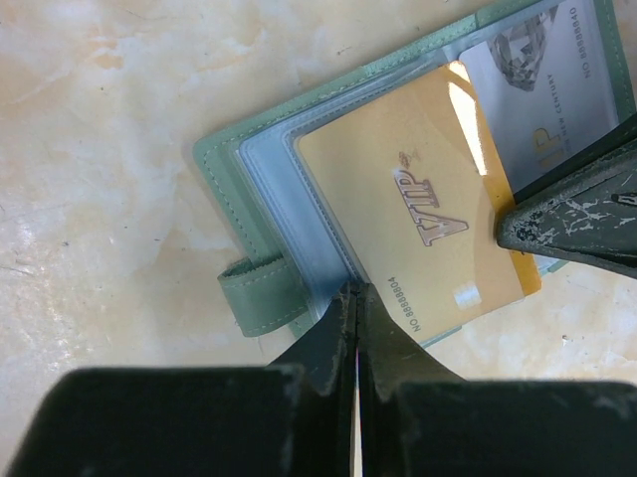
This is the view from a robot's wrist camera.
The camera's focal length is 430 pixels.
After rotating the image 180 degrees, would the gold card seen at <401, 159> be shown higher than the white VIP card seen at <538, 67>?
yes
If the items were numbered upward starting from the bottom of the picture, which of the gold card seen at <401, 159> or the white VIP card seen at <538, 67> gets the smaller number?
the gold card
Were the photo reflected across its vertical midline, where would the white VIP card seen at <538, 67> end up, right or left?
left
